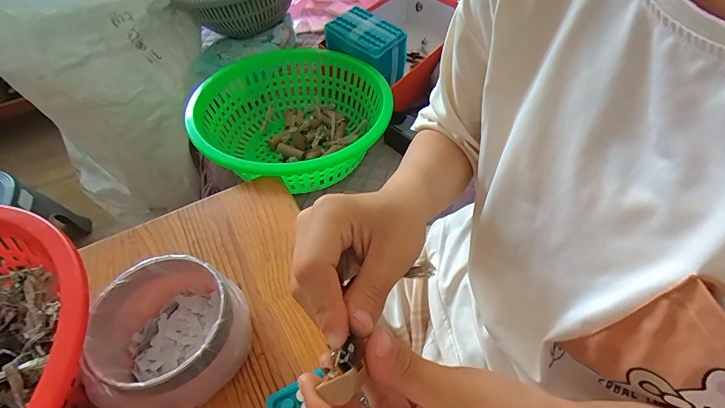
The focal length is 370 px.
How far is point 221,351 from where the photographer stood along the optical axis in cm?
31.9

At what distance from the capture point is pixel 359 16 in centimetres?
68.1

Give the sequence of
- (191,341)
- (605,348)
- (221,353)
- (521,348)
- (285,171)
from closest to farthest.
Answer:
(605,348) → (521,348) → (221,353) → (191,341) → (285,171)

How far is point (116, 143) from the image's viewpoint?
26.15 inches

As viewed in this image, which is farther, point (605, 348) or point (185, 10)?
point (185, 10)

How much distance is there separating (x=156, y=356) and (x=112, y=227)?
1.030m

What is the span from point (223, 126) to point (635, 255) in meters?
0.635

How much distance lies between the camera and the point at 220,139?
2.144 feet

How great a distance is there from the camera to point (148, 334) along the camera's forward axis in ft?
1.208

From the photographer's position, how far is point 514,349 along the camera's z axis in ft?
0.944

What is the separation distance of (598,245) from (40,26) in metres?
0.733

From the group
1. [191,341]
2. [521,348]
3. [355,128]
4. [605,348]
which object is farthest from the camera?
[355,128]

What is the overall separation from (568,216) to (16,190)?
1.180 metres

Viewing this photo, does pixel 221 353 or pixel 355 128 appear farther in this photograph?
pixel 355 128

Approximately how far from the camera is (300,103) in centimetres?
74.7

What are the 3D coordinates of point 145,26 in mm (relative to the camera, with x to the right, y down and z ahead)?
(-397, -325, 678)

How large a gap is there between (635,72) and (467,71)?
0.135 m

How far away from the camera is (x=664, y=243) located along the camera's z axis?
0.192m

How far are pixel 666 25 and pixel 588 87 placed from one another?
45mm

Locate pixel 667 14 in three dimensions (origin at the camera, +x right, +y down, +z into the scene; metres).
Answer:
(0.142, -0.089, 0.173)

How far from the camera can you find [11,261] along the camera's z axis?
37.0 centimetres

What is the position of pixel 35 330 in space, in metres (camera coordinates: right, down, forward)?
(-0.276, 0.107, 0.313)

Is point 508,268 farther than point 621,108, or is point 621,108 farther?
point 508,268
